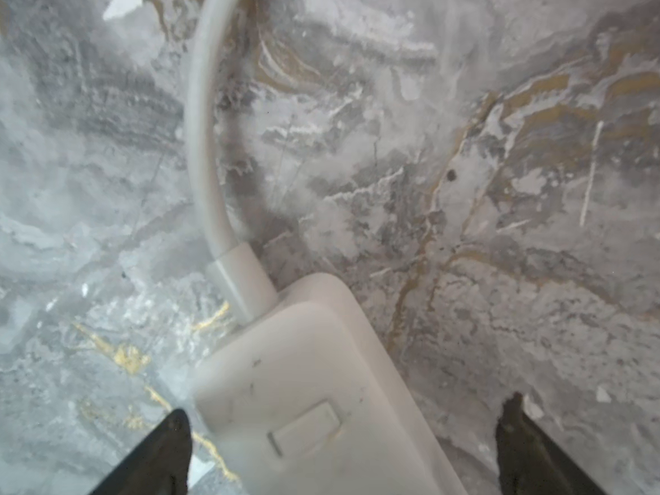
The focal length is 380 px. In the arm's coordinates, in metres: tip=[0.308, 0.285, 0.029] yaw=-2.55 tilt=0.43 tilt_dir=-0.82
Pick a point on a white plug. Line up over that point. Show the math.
White plug: at (326, 439)
Spot straight below the gripper: (350, 431)
Offset right in the image ≈ -0.005 m
Offset up in the image ≈ 0.003 m
Image right, in the arm's axes = (cos(yaw), sin(yaw)) = (cos(-2.55), sin(-2.55)) = (-0.830, -0.558)
Image up, in the arm's axes = (-sin(yaw), cos(yaw)) = (0.558, -0.830)
Move = offset right × image right + offset up × image up = -0.005 × (-0.830, -0.558) + 0.003 × (0.558, -0.830) = (0.006, 0.000) m
New position = tip + move = (0.308, 0.285) + (0.006, 0.000) = (0.314, 0.285) m
Length of the move = √(0.006² + 0.000²) = 0.006 m
Lined up already (within 0.02 m)? 0.006 < 0.02, so yes
